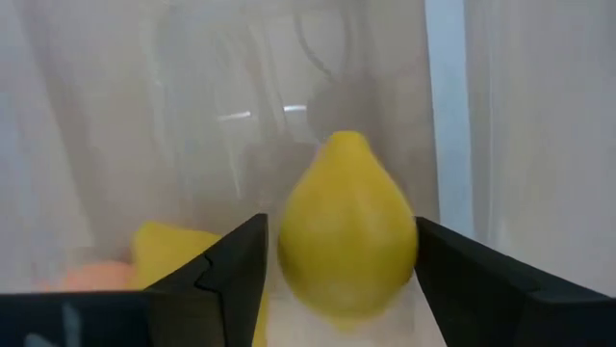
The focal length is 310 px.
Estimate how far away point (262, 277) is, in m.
0.093
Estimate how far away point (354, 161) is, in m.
0.088
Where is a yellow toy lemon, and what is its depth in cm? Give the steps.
Location: (347, 240)
Edges: (305, 304), (389, 176)
Size in the image = √((389 − 305)² + (304 − 176)²) = 153 px
True size ≈ 4.3 cm
Depth = focal length × true size / size in the image = 310 × 4.3 / 153 = 8.7 cm
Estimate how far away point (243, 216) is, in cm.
13.1
